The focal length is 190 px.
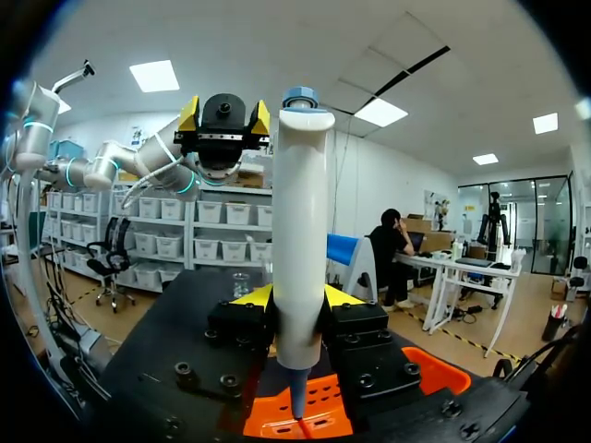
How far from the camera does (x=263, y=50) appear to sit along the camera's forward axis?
135.8cm

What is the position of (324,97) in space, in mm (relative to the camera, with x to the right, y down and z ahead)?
(326, -1528, 2184)

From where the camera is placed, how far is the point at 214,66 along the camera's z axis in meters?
1.53

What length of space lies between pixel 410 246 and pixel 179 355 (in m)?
2.03

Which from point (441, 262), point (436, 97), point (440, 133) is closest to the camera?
point (441, 262)

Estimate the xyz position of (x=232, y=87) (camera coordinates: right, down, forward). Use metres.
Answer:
(-0.846, -1.613, 1.966)

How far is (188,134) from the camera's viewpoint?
0.21m

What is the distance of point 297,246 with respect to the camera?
3.15 inches

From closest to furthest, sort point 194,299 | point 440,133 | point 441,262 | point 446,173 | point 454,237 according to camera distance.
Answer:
1. point 194,299
2. point 441,262
3. point 440,133
4. point 454,237
5. point 446,173

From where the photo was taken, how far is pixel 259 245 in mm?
2146

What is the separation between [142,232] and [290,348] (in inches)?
106.89

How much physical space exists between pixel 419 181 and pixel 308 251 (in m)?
4.66

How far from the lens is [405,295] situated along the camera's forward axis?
6.194 feet

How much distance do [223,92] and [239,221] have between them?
1716 millimetres

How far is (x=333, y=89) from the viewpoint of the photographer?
1.98 metres

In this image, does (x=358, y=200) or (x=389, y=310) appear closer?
(x=389, y=310)

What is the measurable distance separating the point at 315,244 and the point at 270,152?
2.78m

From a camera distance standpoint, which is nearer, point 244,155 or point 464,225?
point 244,155

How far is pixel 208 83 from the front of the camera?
1.82m

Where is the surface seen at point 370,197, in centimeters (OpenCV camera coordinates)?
(126.9, -32.4, 330.4)

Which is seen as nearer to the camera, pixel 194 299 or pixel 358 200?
pixel 194 299

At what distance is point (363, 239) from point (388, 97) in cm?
240.6

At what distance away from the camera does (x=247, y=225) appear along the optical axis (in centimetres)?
214.6
